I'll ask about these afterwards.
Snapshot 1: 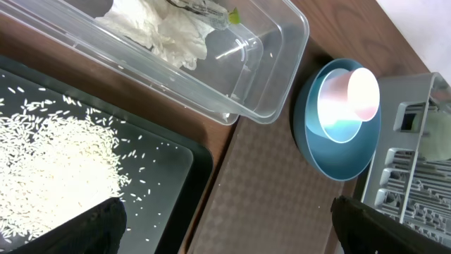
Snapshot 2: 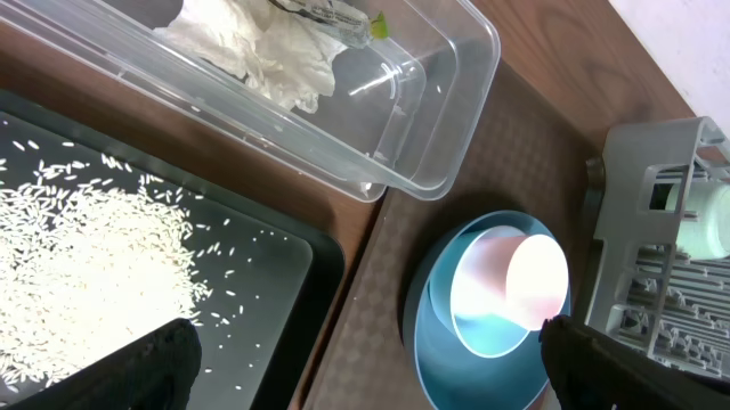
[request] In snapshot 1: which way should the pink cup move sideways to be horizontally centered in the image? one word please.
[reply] left
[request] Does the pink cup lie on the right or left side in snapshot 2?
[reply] right
